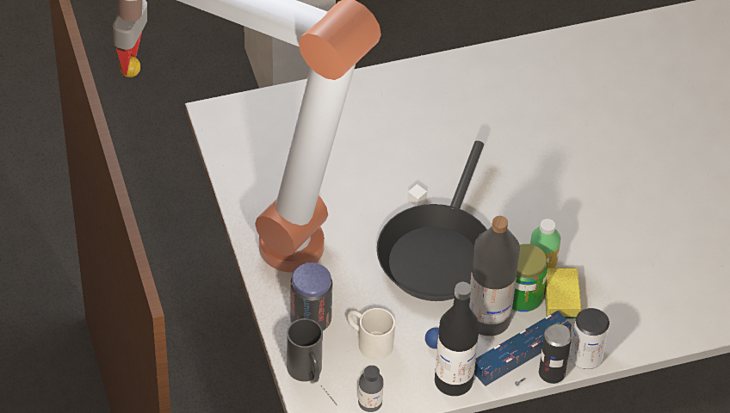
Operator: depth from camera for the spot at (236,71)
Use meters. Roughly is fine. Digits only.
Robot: 5.9
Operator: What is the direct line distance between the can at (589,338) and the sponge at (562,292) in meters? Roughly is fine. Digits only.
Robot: 0.2
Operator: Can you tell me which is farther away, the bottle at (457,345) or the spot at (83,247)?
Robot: spot at (83,247)
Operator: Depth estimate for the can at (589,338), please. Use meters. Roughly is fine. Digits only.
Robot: 4.4
